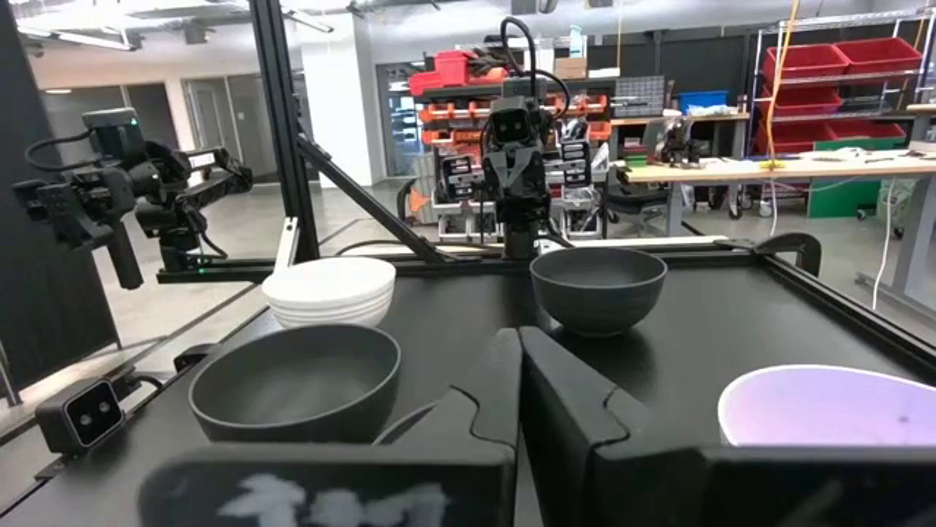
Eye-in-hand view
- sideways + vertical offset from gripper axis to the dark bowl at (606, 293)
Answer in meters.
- 0.126 meters to the right; 0.140 meters down.
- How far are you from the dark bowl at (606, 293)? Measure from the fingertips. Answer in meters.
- Approximately 0.391 meters.
